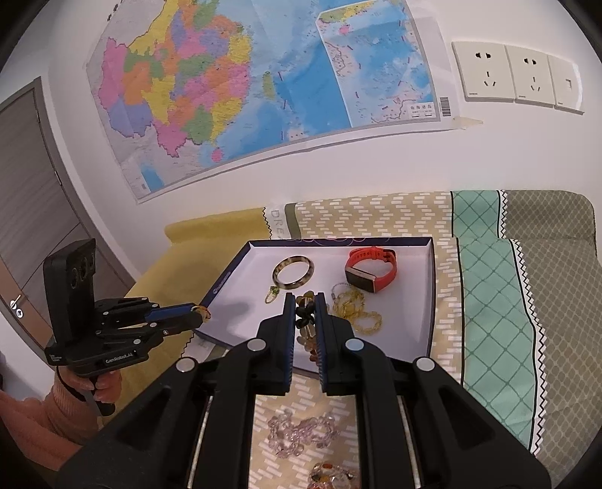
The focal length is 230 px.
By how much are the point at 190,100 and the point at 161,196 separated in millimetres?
353

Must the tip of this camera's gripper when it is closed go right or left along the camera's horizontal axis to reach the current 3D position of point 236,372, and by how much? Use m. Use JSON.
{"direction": "left", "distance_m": 0.022}

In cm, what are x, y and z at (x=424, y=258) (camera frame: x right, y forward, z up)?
(15.7, 27.0, -2.1)

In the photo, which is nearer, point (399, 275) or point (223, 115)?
point (399, 275)

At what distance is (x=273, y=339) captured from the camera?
8.6 centimetres

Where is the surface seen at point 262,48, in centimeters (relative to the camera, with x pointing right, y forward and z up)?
(-6.4, 26.1, 30.1)

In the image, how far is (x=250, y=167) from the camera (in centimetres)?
42.6

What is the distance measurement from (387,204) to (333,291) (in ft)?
0.540

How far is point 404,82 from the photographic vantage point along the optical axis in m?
0.236

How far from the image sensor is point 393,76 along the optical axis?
0.237 metres

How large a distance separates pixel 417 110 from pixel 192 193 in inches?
20.89

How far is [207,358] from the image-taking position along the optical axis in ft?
0.858

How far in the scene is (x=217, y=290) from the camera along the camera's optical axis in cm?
33.5

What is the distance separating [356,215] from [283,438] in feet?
1.094

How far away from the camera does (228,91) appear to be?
32.8 cm

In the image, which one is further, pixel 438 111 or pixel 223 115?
pixel 223 115

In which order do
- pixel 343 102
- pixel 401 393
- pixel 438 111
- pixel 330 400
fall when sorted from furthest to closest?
pixel 343 102, pixel 438 111, pixel 330 400, pixel 401 393

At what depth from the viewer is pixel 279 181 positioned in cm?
42.2

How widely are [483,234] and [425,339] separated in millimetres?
219

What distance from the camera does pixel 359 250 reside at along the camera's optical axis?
1.004 feet

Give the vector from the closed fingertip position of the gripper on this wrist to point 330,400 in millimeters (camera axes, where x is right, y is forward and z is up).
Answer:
(25, 50, -113)

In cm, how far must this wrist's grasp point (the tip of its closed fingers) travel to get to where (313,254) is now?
21.9

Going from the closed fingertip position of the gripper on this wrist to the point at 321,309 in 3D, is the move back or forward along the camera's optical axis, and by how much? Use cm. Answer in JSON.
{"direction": "back", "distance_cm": 2.5}

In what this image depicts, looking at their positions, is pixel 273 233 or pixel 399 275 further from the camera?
pixel 273 233

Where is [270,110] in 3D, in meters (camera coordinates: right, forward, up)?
(-0.054, 0.334, 0.217)

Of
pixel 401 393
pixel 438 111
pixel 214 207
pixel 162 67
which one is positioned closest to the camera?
pixel 401 393

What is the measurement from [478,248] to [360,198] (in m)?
0.203
